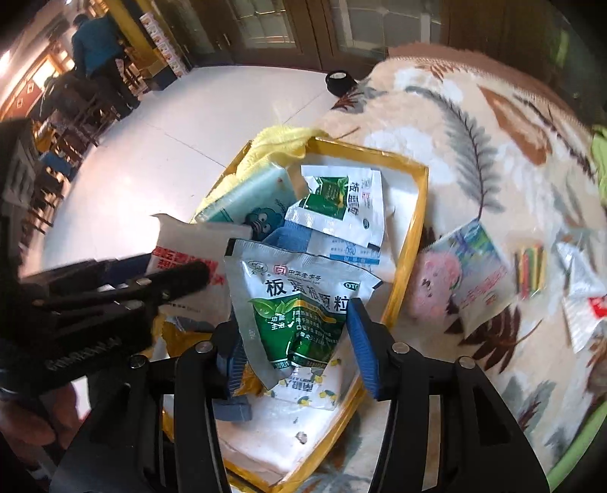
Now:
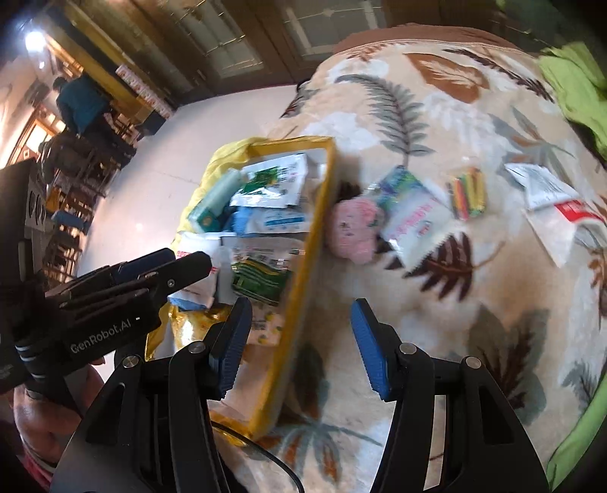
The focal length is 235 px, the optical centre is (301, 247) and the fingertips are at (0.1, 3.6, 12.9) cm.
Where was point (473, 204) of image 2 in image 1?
[535, 283]
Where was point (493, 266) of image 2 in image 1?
[529, 341]
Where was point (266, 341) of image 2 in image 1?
[309, 404]
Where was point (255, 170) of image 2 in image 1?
[316, 175]
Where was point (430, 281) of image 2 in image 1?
[481, 350]
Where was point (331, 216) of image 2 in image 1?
[414, 268]
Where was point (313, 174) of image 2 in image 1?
[386, 200]
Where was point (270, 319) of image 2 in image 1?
[319, 380]
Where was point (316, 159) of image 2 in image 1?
[388, 180]
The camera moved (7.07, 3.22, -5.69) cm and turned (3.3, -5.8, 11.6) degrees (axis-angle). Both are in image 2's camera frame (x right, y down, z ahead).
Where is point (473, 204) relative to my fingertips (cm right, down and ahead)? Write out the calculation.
Match in image 1: (535, 283)
Lens distortion: too large to triangulate
Estimated depth ≈ 16.0 cm
Right of the camera ≈ 14.9 cm
Down from the camera ≈ -3.8 cm
From the fingertips = (right, down, depth) − fingertips = (14.9, -3.8, 16.0) − (0.1, 3.6, 12.9) = (14.8, -7.4, 3.1) cm
Would the fingertips close on that exact spot? no
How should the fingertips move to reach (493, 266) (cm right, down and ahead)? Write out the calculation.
Match in image 1: (529, 341)
Lens distortion: too large to triangulate
Estimated depth ≈ 15.3 cm
Right of the camera ≈ 16.8 cm
Down from the camera ≈ 1.6 cm
From the fingertips = (right, down, depth) − fingertips = (16.8, 1.6, 15.3) − (0.1, 3.6, 12.9) = (16.7, -2.0, 2.4) cm
Would the fingertips close on that exact spot? no
